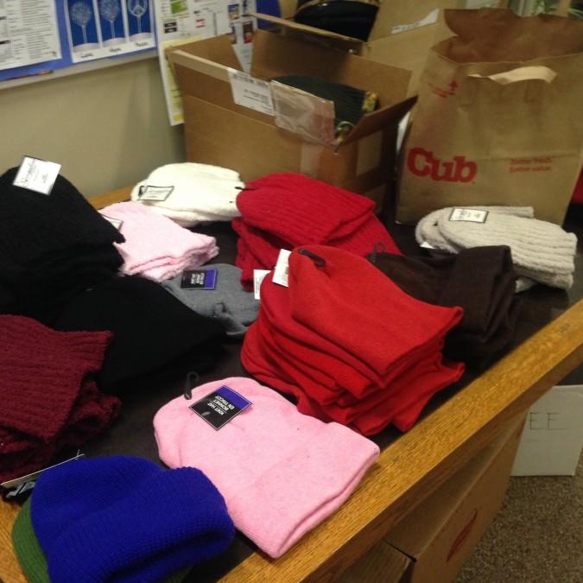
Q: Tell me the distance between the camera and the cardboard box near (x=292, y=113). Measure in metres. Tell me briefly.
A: Estimated at 1.64m.
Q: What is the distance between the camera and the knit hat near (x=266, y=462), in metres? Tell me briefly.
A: Somewhere near 1.23m.
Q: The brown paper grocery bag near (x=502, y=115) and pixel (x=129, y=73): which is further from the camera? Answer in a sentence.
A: It would be pixel (x=129, y=73).
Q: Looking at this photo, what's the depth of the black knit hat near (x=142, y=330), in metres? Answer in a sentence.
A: It's roughly 1.37m from the lens.
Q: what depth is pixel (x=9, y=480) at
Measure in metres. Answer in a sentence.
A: Pixel (x=9, y=480) sits about 1.23m away.
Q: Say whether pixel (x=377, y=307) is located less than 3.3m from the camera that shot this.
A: yes
